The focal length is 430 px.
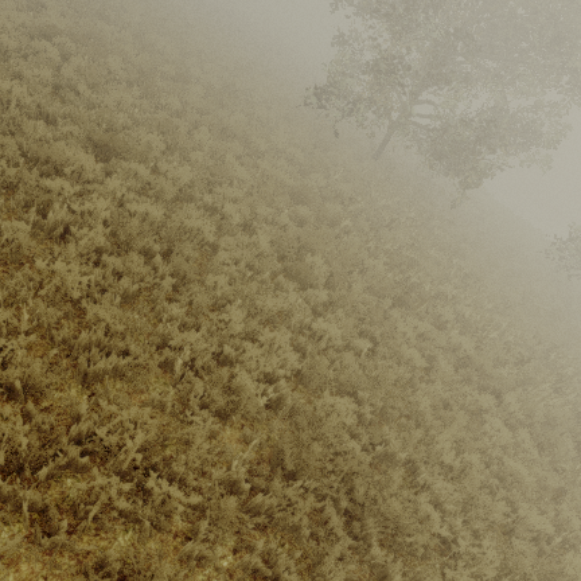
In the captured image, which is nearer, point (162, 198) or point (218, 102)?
point (162, 198)

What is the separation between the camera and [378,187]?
52.2 ft

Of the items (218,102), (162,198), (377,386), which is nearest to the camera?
(377,386)

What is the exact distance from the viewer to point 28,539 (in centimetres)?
334

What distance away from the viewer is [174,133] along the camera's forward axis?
10142 mm

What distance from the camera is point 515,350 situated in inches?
448

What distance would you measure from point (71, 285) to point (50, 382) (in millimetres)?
1326

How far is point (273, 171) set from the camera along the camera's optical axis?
467 inches

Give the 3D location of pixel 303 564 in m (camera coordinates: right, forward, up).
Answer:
(0.12, 4.18, -2.69)

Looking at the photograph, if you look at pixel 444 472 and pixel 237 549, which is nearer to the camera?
pixel 237 549

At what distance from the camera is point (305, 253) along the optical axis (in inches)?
374

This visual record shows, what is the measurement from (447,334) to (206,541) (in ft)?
24.9

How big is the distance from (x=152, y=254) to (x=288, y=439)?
148 inches

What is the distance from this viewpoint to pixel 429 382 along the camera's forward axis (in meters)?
8.48

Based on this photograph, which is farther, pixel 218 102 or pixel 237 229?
pixel 218 102

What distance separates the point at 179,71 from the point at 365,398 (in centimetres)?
1296

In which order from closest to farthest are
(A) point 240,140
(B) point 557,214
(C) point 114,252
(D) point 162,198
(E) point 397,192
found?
(C) point 114,252 < (D) point 162,198 < (A) point 240,140 < (E) point 397,192 < (B) point 557,214

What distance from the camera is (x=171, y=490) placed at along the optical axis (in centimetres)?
372

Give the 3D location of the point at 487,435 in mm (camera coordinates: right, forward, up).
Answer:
(3567, 8031, -2643)

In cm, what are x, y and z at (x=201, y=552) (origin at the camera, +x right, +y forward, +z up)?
(-82, 383, -239)

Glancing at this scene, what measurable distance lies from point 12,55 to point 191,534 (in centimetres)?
1055

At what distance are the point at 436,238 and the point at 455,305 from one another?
4655 mm

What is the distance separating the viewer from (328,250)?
1017cm
